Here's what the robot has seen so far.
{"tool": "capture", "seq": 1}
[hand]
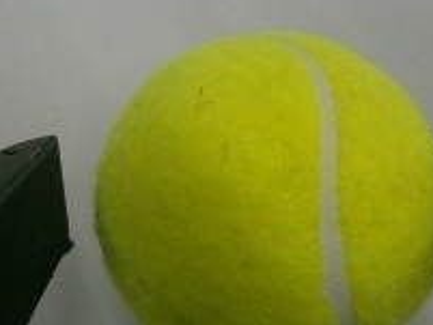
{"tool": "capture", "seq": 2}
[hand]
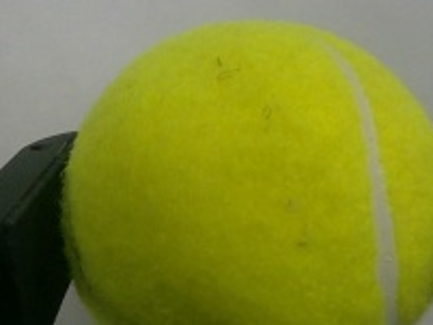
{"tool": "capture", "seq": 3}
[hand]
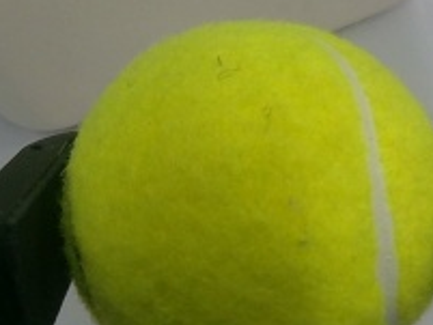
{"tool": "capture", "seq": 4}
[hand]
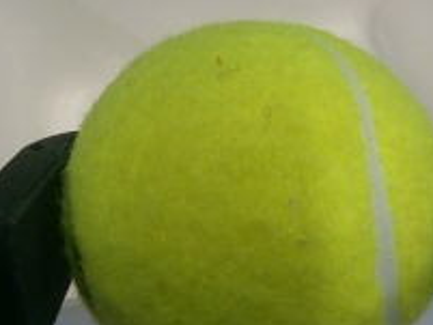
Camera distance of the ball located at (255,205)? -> 6.0 centimeters
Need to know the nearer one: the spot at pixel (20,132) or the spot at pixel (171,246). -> The spot at pixel (171,246)
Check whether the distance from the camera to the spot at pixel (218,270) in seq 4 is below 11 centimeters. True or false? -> True
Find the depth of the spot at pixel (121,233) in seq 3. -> 6.5 centimeters
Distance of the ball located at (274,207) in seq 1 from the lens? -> 5.9 centimeters
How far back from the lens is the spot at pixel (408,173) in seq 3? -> 6.7 centimeters
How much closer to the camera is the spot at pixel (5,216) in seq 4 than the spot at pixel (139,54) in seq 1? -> 7.8 centimeters
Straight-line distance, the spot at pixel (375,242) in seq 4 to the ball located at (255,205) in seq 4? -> 1.7 centimeters
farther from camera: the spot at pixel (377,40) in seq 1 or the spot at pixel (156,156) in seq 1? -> The spot at pixel (377,40) in seq 1
